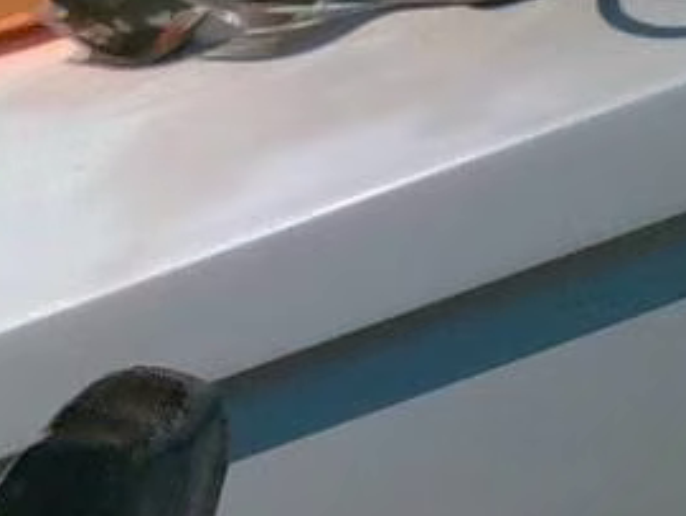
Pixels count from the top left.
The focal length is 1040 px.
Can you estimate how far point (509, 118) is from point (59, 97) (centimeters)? Best guess: 18.1 cm.
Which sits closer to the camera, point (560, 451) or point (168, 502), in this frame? Point (168, 502), by the look of it.
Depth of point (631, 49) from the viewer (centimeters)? Point (631, 49) sits about 24.8 cm away.
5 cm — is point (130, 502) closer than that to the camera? Nope.
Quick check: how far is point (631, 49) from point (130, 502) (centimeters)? Estimated: 20.5 cm.
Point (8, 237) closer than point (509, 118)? Nope.
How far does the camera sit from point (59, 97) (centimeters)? Around 36.2 cm.
